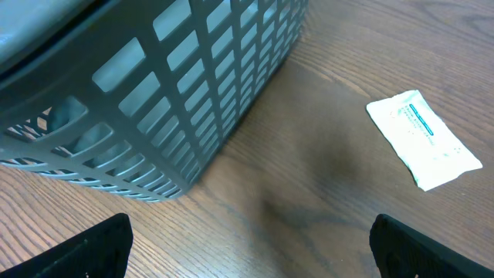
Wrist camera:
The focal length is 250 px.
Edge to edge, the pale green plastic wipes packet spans 7.5 centimeters.
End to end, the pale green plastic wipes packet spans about 12.9 centimeters.
